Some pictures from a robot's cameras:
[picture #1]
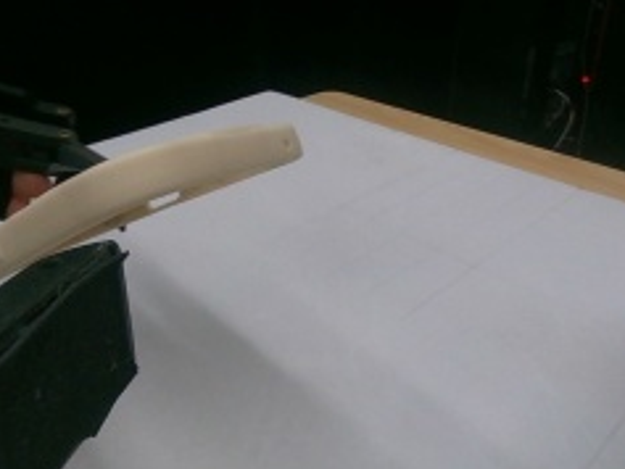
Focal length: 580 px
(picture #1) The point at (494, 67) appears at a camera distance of 158 cm.
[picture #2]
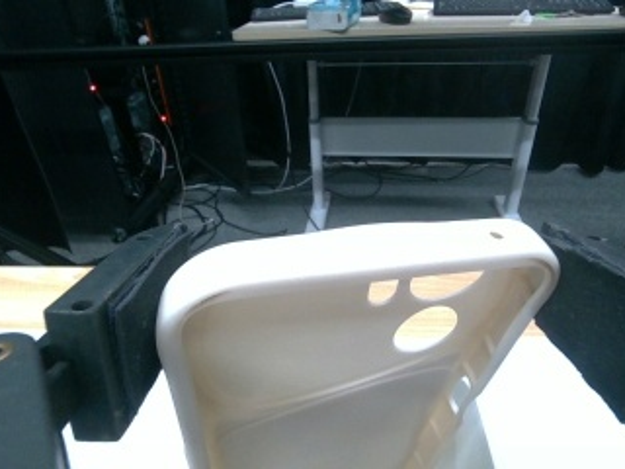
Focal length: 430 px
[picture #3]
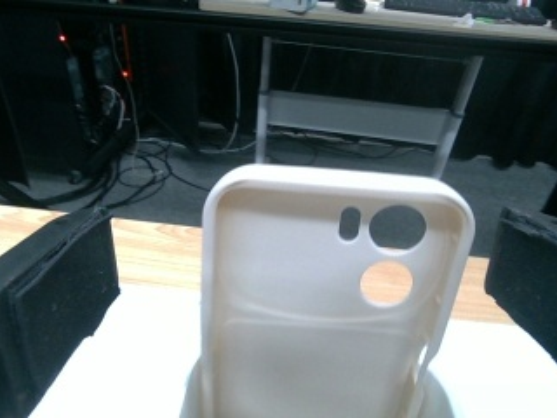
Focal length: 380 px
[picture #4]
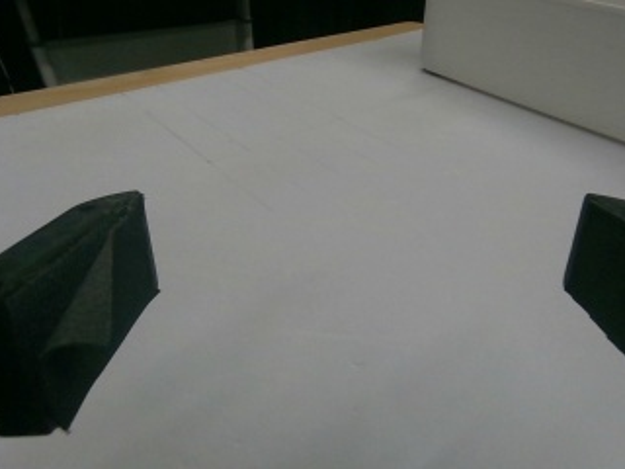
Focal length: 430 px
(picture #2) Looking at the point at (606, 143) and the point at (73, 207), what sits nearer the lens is the point at (73, 207).
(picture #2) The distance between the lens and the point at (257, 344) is 8 cm.
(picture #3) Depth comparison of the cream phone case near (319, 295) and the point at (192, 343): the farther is the point at (192, 343).
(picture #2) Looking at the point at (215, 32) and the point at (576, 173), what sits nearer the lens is the point at (215, 32).
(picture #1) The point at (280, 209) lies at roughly 44 cm from the camera.
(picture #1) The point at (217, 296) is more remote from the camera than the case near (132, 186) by 22 cm.
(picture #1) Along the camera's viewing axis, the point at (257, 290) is 35 cm out.
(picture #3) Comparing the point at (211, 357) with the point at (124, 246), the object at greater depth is the point at (124, 246).
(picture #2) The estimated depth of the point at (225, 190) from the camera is 200 cm.
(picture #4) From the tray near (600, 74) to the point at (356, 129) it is 20 cm.
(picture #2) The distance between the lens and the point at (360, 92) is 164 cm.
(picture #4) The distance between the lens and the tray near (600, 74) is 32 cm.
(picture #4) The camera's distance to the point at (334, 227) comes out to 24 cm.
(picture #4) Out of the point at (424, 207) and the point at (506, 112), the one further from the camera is the point at (506, 112).
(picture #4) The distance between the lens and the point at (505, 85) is 38 cm.
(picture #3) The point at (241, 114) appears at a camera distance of 180 cm.
